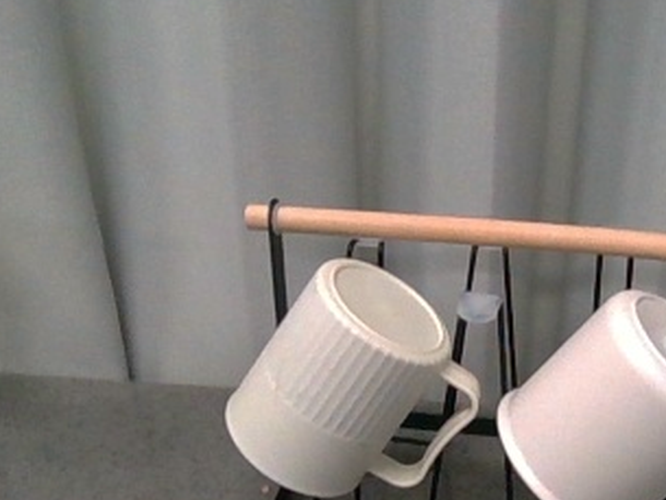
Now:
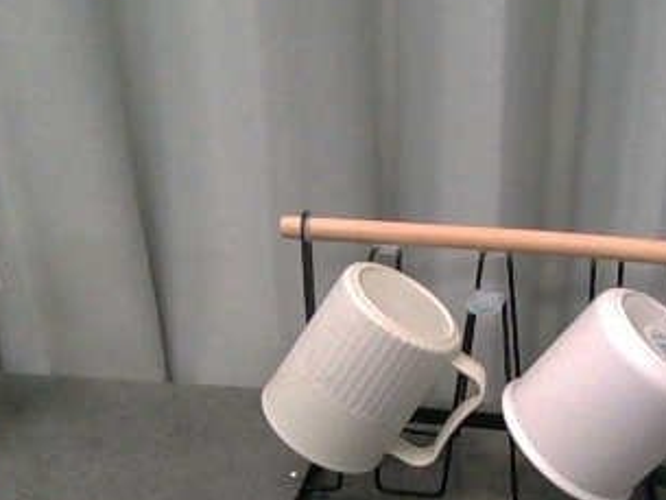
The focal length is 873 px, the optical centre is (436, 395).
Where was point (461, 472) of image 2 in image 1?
[452, 486]
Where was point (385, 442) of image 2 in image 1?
[365, 462]
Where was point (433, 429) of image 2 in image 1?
[422, 437]
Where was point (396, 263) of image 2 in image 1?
[377, 256]
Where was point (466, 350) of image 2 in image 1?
[456, 358]
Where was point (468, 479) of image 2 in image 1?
[459, 493]
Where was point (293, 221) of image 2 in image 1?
[260, 211]
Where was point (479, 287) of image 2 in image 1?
[471, 285]
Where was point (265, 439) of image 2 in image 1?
[234, 450]
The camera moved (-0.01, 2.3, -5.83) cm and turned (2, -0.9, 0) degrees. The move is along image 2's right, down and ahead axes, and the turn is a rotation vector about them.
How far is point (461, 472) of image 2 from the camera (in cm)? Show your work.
Match in image 1: (452, 486)
Lens distortion: small
Without the rotation = (452, 486) rotated by (-2, 0.9, 0) degrees = (466, 517)
Disparity in y = 517 - 472 = 45 px
Pixels from centre = 517 - 395 = 122 px
Depth = (focal length × move down - pixels from centre × move ahead) / disparity = (873 × 2.3 - 122 × (-5.83)) / 45 = (2007.9 - (-711.26)) / 45 = 2719.16 / 45 = 60.4 cm
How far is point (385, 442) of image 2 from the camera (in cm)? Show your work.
Match in image 1: (365, 462)
Lens distortion: small
Without the rotation = (365, 462) rotated by (-2, 0.9, 0) degrees = (379, 493)
Disparity in y = 493 - 442 = 51 px
Pixels from centre = 493 - 395 = 98 px
Depth = (focal length × move down - pixels from centre × move ahead) / disparity = (873 × 2.3 - 98 × (-5.83)) / 51 = (2007.9 - (-571.34)) / 51 = 2579.24 / 51 = 50.6 cm
